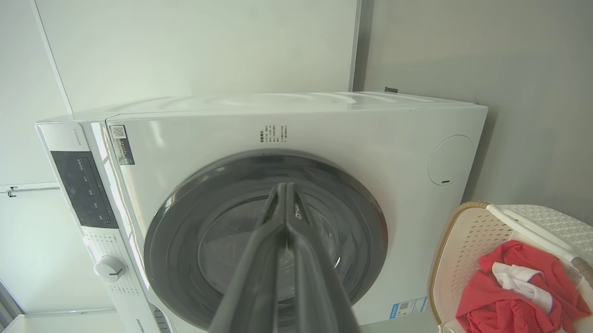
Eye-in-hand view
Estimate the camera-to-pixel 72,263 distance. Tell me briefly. Around 105.3 centimetres.
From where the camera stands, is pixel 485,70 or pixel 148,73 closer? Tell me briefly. Should be pixel 485,70.
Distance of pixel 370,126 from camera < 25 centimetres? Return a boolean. false
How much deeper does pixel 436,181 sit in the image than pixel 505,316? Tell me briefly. By about 13.9 centimetres.
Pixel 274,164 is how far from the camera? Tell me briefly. Estimated at 39.9 centimetres.
